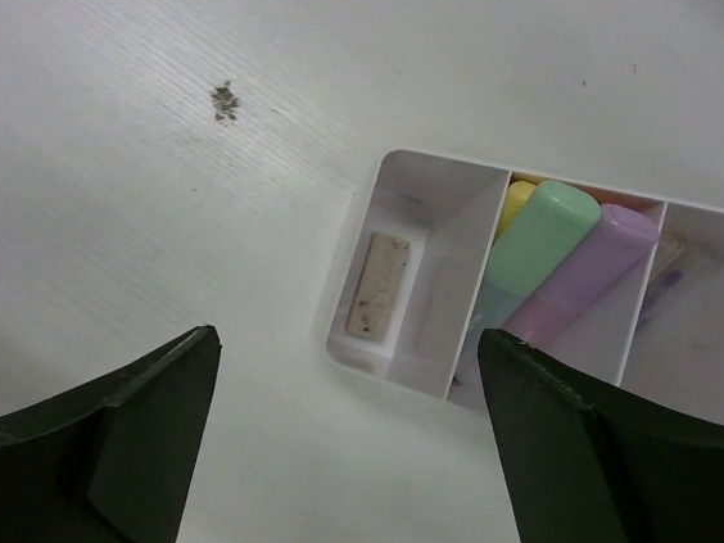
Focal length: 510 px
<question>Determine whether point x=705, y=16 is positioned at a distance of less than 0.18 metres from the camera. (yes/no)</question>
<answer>no</answer>
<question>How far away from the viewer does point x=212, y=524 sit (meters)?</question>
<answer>0.26 metres</answer>
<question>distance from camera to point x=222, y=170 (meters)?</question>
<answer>0.26 metres</answer>
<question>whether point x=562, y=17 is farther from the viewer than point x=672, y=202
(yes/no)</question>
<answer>yes</answer>
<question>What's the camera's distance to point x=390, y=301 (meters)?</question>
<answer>0.27 metres</answer>
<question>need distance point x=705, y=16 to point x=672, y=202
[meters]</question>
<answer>0.21 metres</answer>
